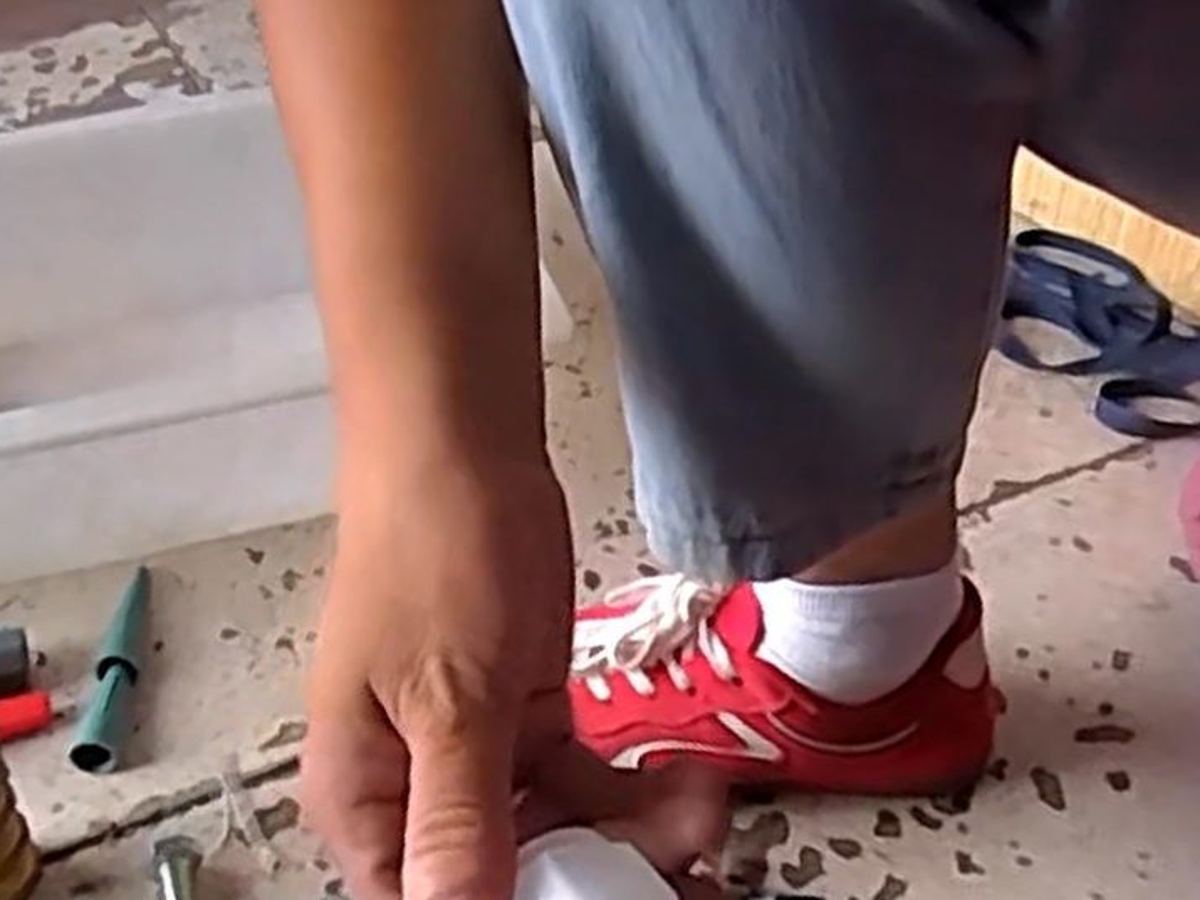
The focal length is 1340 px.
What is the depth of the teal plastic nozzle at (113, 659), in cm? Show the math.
Edges: (147, 567), (89, 774)
Actual size ≈ 10.1 cm
Size in the image = sqrt((147 - 89)^2 + (774 - 567)^2) = 215 px
Depth = focal length * actual size / size in the image = 1340 * 10.1 / 215 = 62.9 cm
